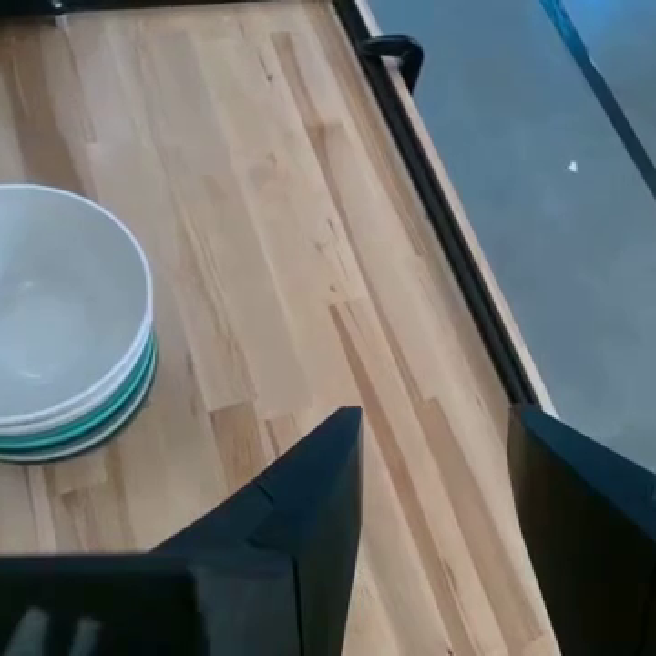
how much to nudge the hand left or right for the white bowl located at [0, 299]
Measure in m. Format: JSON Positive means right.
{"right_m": -0.260}
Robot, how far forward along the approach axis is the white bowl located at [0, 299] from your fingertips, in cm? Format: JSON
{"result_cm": 26.9}
